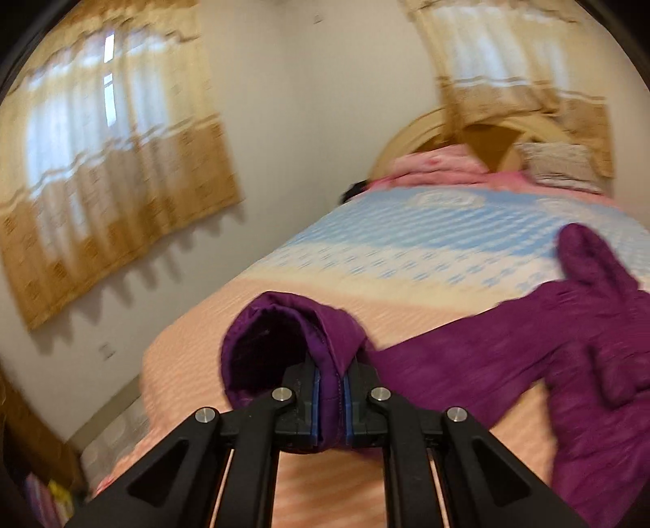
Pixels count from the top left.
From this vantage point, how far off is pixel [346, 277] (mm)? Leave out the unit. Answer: 550
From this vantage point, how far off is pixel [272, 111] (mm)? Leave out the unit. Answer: 1600
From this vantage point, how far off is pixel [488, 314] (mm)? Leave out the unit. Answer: 296
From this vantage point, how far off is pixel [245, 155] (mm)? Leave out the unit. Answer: 1491
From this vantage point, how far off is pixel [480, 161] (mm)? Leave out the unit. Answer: 1367
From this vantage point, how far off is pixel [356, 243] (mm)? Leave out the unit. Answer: 703
